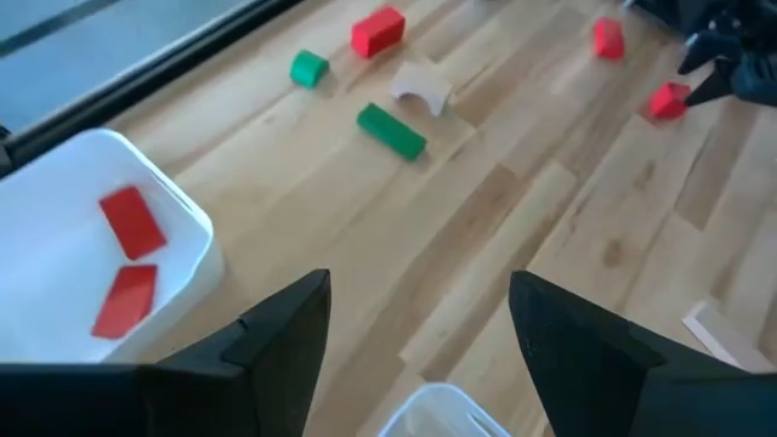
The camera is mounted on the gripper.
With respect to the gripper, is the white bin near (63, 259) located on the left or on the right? left
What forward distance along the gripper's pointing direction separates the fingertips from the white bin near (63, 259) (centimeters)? 20.1 cm
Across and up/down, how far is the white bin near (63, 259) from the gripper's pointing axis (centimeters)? left by 28.8 cm, down by 8.6 cm
